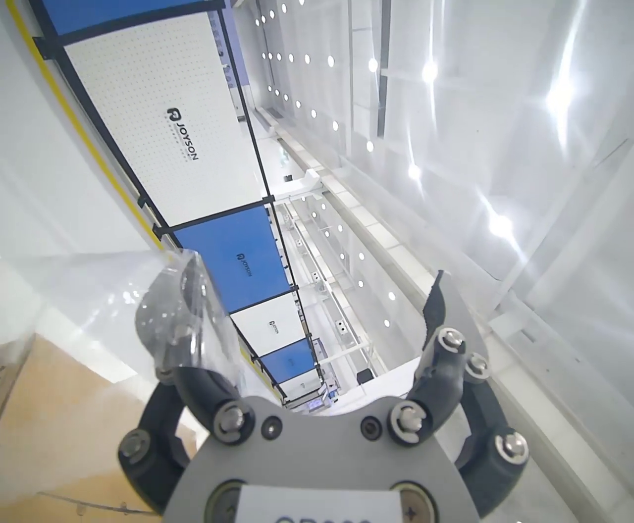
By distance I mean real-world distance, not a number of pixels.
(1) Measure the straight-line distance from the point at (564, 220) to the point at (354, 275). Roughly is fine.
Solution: Around 751 centimeters.
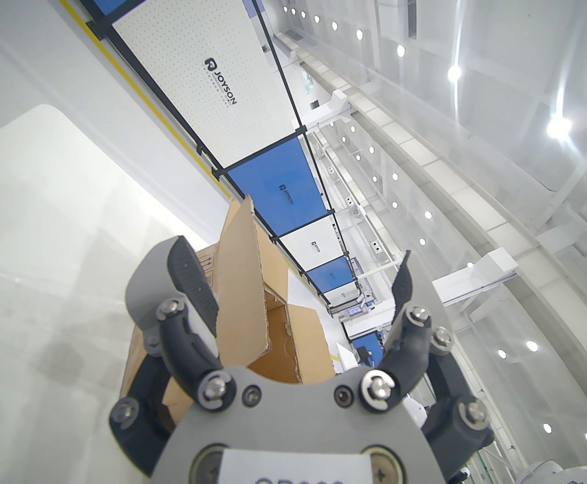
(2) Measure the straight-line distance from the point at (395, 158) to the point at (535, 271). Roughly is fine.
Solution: Around 637 centimeters.
